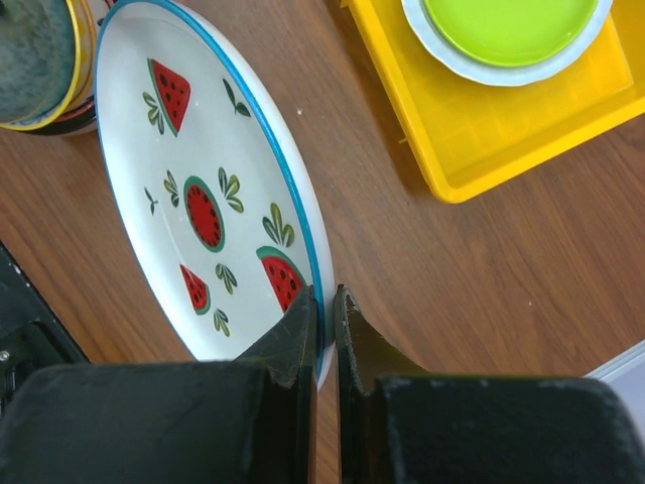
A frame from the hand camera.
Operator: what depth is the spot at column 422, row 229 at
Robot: 37.3 centimeters
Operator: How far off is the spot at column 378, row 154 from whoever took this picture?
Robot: 36.1 centimeters
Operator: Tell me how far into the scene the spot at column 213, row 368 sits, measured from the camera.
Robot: 3.4 centimeters
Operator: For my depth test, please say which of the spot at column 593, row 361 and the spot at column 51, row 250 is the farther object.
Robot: the spot at column 593, row 361
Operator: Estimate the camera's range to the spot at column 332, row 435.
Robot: 39.4 centimeters
